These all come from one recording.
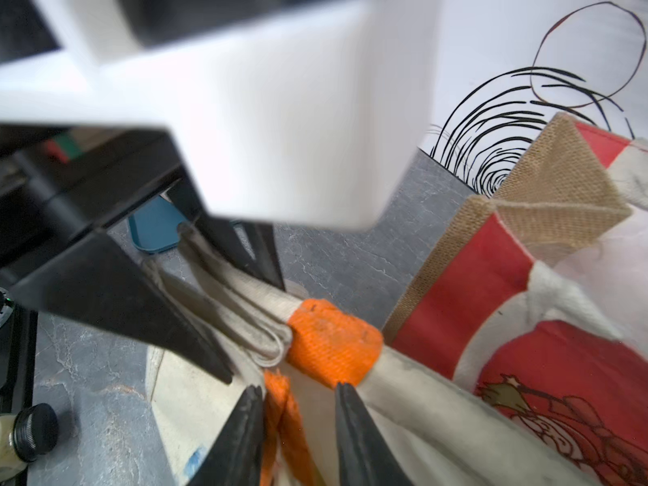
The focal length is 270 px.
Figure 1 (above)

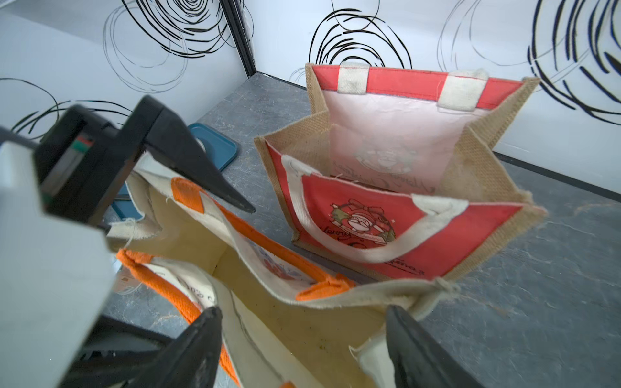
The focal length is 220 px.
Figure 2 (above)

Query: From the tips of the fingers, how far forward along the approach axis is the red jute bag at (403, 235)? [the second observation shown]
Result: 11.8 cm.
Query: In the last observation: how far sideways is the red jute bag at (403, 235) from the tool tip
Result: 9.9 cm to the right.
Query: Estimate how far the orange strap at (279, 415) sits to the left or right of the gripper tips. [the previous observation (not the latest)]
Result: 0.7 cm to the left.
